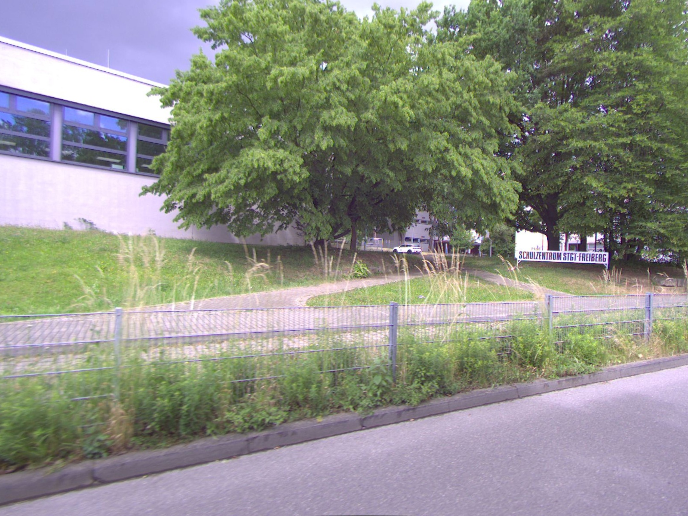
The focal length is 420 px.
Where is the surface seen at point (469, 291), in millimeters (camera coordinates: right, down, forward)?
(4160, 1073, 13767)

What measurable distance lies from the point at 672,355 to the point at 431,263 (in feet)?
49.3

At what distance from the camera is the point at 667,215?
17189 millimetres

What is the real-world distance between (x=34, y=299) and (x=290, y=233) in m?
18.4

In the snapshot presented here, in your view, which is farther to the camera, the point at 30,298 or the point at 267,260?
the point at 267,260

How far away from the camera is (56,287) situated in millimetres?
10478

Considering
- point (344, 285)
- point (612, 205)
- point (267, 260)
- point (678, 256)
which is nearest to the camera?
point (344, 285)

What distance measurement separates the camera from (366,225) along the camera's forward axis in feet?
58.2

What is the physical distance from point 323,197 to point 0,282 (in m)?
9.39

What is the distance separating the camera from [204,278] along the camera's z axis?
12769mm

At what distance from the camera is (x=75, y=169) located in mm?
20147

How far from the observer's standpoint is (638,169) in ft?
56.4

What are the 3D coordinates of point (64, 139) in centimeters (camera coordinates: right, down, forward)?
(-1265, -514, 1997)

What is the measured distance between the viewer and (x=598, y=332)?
5.95 metres

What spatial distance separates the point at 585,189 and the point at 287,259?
13303 millimetres

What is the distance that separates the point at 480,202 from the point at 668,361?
38.9 feet

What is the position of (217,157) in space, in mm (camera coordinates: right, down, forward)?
(-4357, -3356, 14975)

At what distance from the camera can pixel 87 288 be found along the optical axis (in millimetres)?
10512

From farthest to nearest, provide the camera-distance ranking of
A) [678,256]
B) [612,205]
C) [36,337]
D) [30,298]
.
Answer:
1. [678,256]
2. [612,205]
3. [30,298]
4. [36,337]

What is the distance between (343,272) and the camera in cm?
1582

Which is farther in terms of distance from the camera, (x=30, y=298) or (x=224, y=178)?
(x=224, y=178)

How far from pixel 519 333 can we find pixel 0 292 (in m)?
10.6
